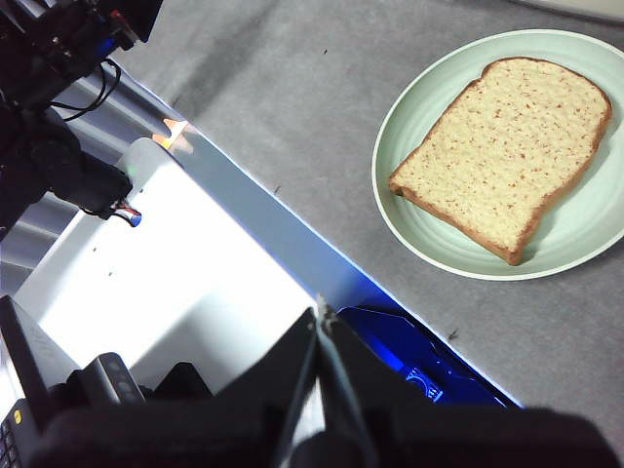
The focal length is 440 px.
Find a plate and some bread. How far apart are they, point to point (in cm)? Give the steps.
Plate: pixel (583, 224), depth: about 30.2 cm
Bread: pixel (514, 141), depth: about 32.4 cm
Offset across the image: about 7.2 cm
Depth offset = 32.4 - 30.2 = 2.2 cm
Total distance = sqrt(offset across the image^2 + depth offset^2) = sqrt(7.2^2 + 2.2^2) = 7.5 cm
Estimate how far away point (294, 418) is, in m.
0.086
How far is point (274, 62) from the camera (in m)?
0.500
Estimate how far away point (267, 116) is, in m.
0.480
